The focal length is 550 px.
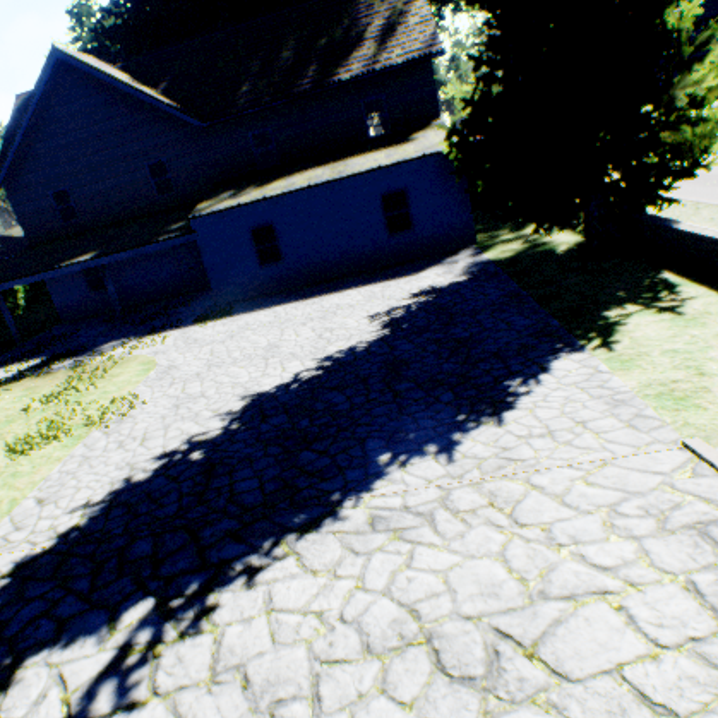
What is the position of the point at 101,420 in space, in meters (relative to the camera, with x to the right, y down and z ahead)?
(-5.86, 1.41, 11.93)

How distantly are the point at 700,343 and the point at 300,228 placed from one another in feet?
47.5

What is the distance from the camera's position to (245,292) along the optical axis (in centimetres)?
2147

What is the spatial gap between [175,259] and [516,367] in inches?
811

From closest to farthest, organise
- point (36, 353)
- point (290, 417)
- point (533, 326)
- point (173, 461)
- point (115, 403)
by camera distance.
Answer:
point (173, 461)
point (290, 417)
point (533, 326)
point (115, 403)
point (36, 353)

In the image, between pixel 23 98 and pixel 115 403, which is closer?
pixel 115 403

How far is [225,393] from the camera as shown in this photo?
39.0ft

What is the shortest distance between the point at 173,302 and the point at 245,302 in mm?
5764

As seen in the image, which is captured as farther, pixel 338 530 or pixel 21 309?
pixel 21 309

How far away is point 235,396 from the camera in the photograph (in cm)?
1154

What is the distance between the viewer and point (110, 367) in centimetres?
1606

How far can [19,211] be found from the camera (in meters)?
25.4

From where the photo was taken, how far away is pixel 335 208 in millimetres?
20340

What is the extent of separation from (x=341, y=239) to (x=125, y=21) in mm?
25453

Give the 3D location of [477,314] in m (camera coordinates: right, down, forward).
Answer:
(2.68, -1.01, 13.06)

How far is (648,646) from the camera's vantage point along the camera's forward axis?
4356 millimetres

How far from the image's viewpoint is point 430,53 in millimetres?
22869

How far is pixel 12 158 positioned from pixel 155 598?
25698 mm

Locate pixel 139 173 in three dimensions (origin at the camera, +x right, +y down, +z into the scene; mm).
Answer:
(-10153, -8469, 24747)

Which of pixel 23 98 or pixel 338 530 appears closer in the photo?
pixel 338 530

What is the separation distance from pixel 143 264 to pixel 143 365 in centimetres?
1238

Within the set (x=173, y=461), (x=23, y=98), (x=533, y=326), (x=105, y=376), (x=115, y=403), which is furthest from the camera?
(x=23, y=98)

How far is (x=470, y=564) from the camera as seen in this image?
550cm
